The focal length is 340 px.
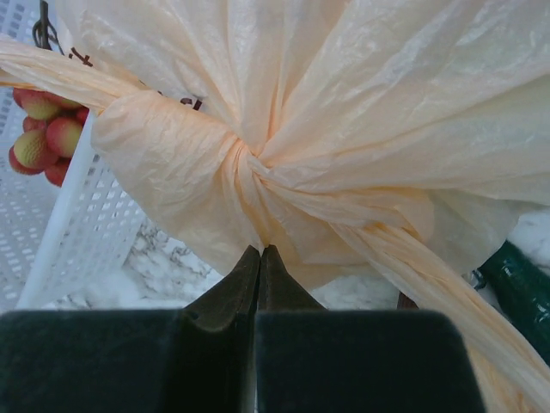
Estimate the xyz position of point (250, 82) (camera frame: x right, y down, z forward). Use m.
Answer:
(-0.009, -0.044, 0.117)

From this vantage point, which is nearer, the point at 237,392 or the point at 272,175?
the point at 237,392

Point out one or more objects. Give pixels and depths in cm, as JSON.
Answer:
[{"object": "bag", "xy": [345, 94], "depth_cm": 11.1}]

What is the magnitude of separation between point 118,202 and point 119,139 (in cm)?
15.7

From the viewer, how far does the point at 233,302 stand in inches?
3.35

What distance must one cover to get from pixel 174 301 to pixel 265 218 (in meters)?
0.219

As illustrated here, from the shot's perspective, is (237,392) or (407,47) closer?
(237,392)

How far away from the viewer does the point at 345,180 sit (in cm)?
11.3

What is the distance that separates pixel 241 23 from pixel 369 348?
0.382 feet

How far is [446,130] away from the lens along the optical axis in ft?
0.365

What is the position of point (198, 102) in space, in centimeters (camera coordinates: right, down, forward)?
(-3.0, -4.0, 12.9)

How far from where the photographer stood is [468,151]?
0.372 feet

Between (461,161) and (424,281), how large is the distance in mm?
43

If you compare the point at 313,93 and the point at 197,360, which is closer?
the point at 197,360

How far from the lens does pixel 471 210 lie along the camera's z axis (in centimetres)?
14.5

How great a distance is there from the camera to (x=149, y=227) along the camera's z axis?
32.9 cm

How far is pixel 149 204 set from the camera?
13.4 cm

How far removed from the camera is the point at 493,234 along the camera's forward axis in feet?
0.502
